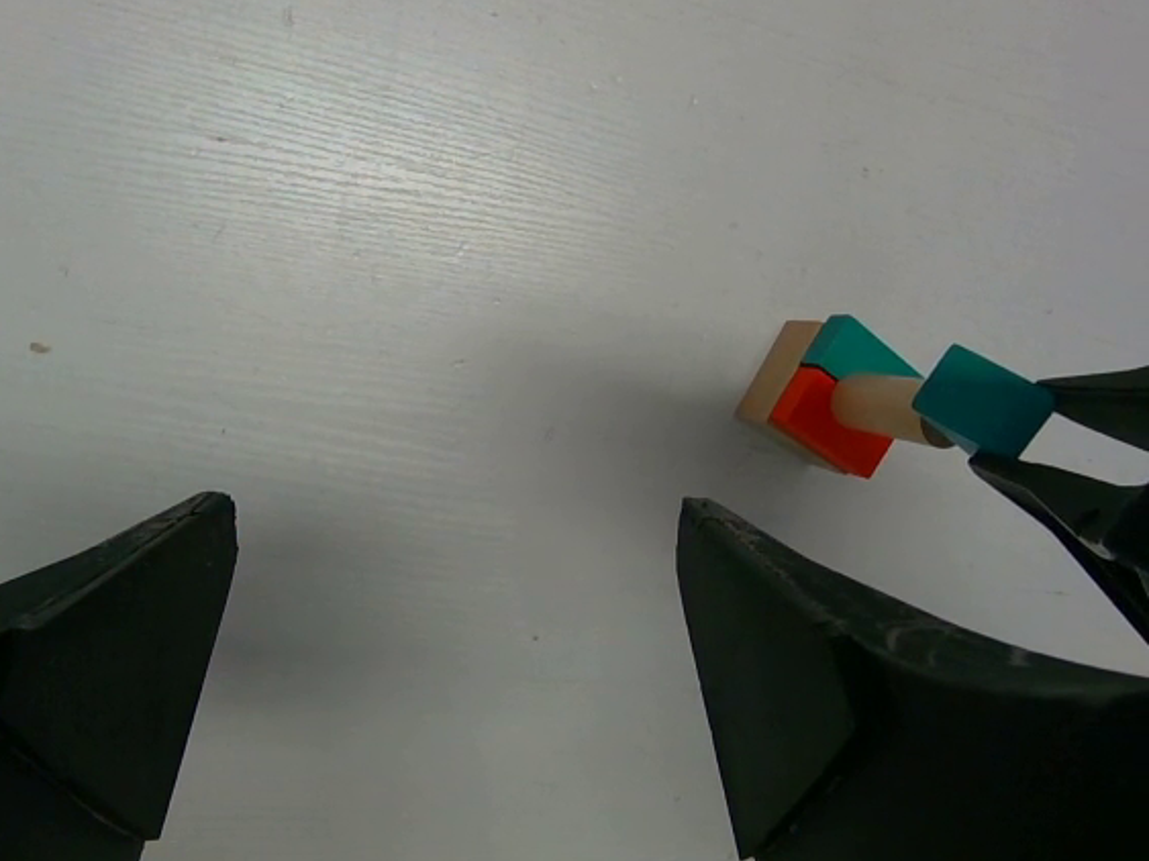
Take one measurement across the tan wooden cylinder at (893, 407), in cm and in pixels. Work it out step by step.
Physical size ≈ 2.2 cm
Edge pixels: (888, 435), (899, 377)
Size in pixels = √((899 − 888)² + (435 − 377)²) = 59 px
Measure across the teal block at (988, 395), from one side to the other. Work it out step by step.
Physical size ≈ 2.7 cm
Edge pixels: (958, 442), (1006, 369)
Size in pixels = √((1006 − 958)² + (442 − 369)²) = 87 px
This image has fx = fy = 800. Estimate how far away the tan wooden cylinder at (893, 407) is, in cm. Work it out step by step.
Depth = focal length × physical size ÷ size in pixels = 800 × 2.2 ÷ 59 = 29.8 cm
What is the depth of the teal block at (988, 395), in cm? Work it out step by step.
Depth = focal length × physical size ÷ size in pixels = 800 × 2.7 ÷ 87 = 24.8 cm
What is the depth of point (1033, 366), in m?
0.40
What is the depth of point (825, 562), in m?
0.38
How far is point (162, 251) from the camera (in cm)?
29.7
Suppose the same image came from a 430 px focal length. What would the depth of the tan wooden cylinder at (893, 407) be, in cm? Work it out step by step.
Depth = focal length × physical size ÷ size in pixels = 430 × 2.2 ÷ 59 = 16.0 cm
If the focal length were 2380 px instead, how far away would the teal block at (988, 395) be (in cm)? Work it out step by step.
Depth = focal length × physical size ÷ size in pixels = 2380 × 2.7 ÷ 87 = 73.9 cm
